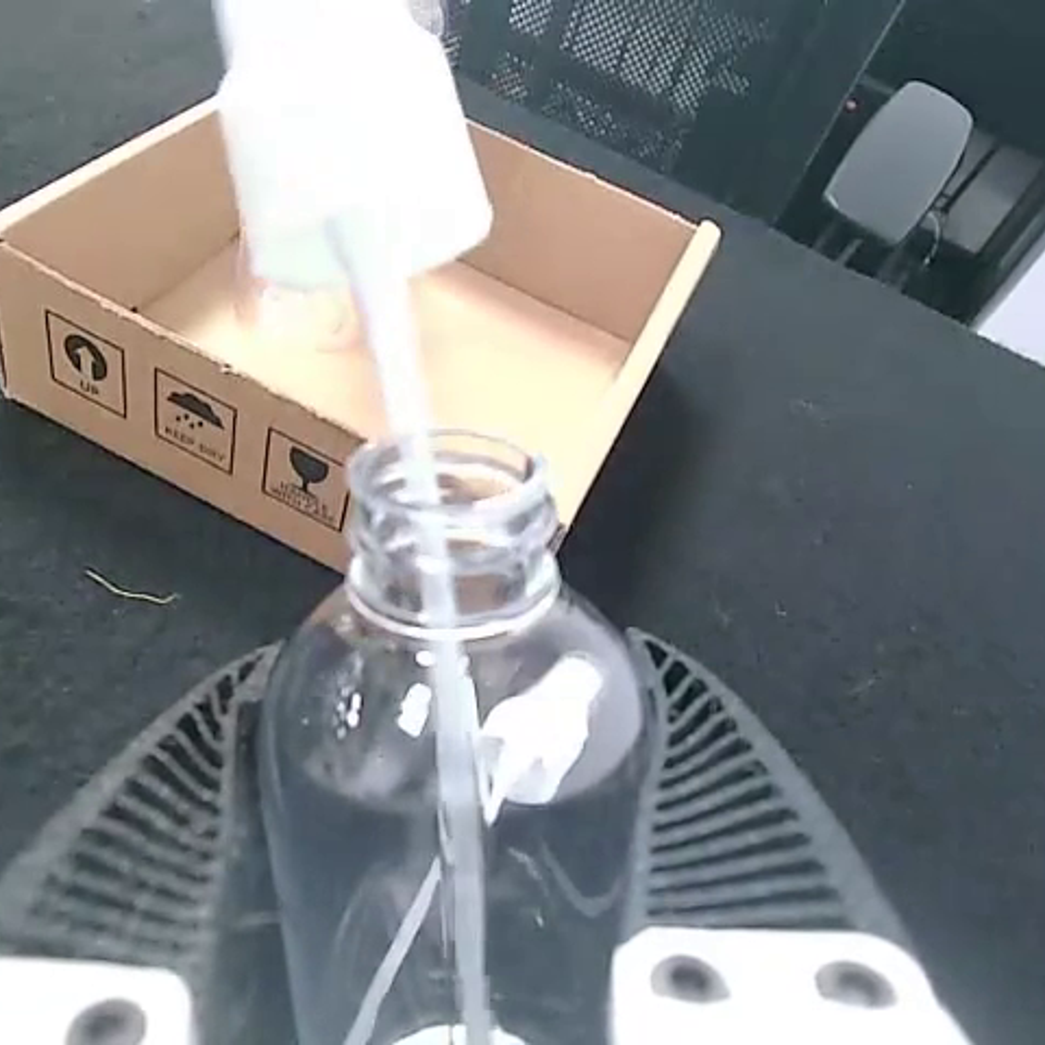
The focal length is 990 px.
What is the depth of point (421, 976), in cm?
10.5
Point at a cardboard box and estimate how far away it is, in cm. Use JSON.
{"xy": [109, 271], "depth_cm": 27.1}
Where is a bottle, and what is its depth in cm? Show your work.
Pixel: (347, 752)
Endpoints: (260, 739), (654, 739)
Size in pixels = 654 - 260 = 394 px
Physical size ≈ 4.3 cm
Depth = focal length * physical size / size in pixels = 990 * 4.3 / 394 = 10.8 cm
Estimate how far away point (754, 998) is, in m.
0.077
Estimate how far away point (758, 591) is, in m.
0.274
